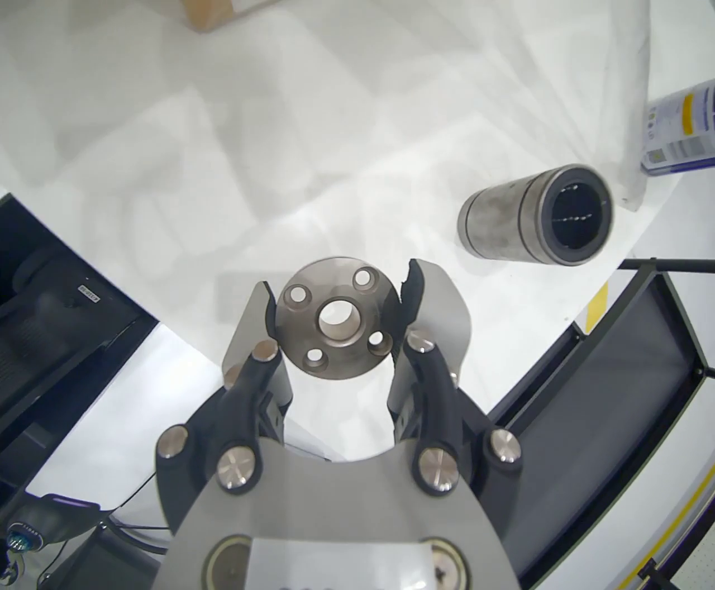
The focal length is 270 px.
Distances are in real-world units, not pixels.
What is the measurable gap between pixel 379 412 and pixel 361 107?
22.6 centimetres

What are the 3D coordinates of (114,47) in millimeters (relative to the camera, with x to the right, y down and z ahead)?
(-141, -148, 147)

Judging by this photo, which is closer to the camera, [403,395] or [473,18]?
[403,395]

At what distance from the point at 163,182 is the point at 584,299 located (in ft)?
1.11

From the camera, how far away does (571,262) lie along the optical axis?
13.2cm

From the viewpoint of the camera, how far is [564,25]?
184 millimetres

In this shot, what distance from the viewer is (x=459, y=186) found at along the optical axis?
0.629 ft

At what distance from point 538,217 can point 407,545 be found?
0.14 m

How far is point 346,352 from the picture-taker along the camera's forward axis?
11.4cm

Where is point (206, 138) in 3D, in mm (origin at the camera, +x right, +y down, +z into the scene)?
(-87, -94, 164)

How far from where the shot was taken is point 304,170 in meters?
0.18

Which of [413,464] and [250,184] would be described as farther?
[250,184]

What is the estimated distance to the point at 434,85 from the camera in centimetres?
17.8

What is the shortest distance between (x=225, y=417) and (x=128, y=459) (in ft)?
1.79

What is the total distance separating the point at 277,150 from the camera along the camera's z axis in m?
0.17

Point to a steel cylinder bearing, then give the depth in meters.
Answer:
[530, 215], 0.132 meters

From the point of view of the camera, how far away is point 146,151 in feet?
0.53

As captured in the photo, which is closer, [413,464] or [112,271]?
[413,464]

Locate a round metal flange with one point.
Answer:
(338, 320)
